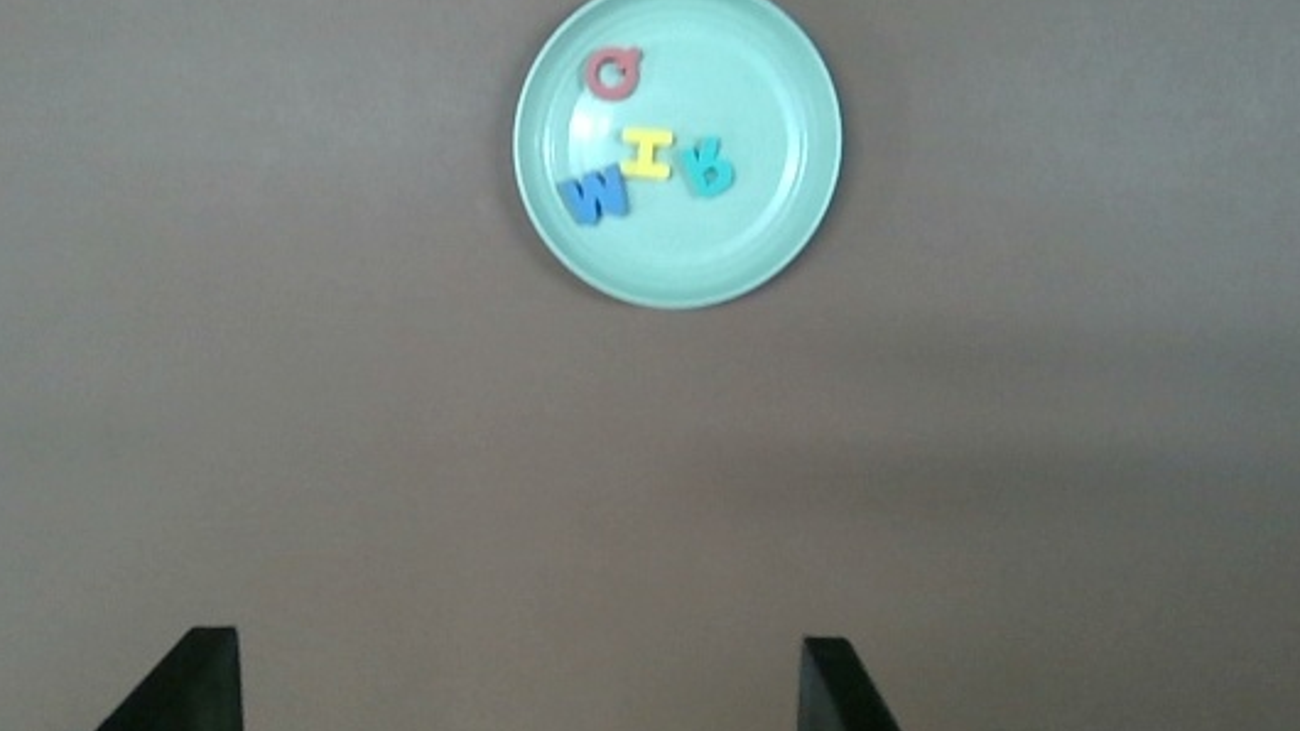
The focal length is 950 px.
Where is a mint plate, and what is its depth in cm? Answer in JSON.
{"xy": [768, 57], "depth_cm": 57.9}
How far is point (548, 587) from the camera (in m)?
0.65
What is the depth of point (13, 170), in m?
0.63
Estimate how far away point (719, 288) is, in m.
0.59
